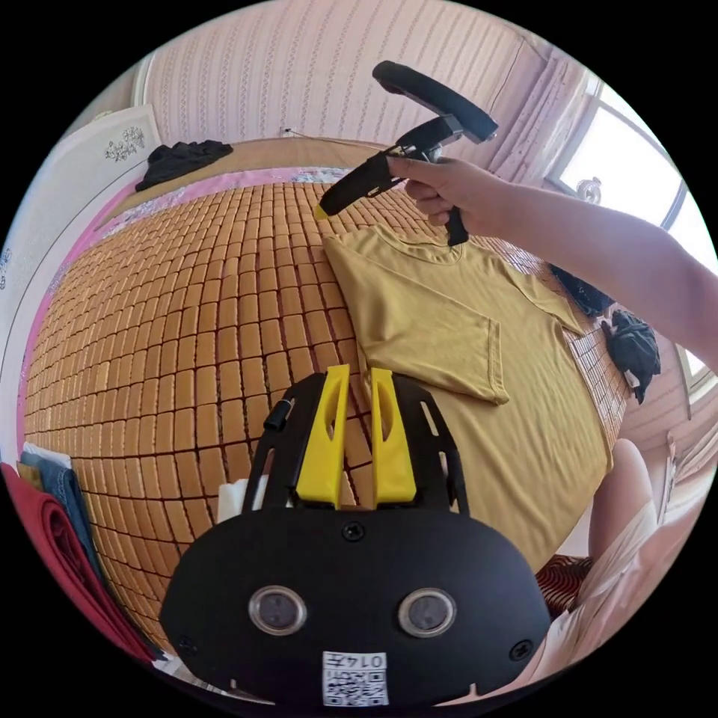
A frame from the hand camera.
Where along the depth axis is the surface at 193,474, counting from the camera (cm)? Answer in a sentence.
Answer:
The estimated depth of the surface at 193,474 from the camera is 12.8 cm.
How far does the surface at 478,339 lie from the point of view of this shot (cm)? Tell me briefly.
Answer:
The surface at 478,339 is at a depth of 25.9 cm.
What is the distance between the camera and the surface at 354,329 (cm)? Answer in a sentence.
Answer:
The range from the camera to the surface at 354,329 is 21.9 cm.
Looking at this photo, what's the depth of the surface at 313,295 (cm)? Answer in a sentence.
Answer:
The image puts the surface at 313,295 at a depth of 23.0 cm.
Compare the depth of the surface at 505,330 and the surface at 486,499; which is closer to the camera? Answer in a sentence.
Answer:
When the surface at 505,330 and the surface at 486,499 are compared by distance to the camera, the closer is the surface at 486,499.
